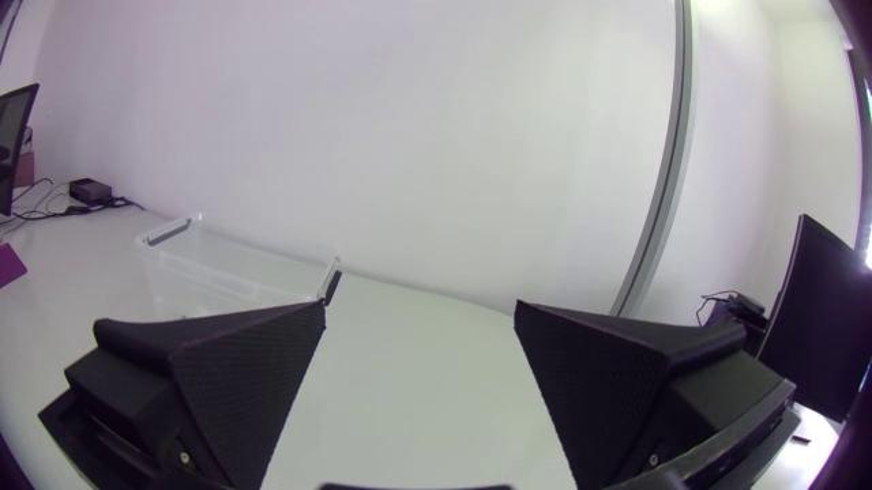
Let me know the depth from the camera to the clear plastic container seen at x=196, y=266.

28.4 centimeters.

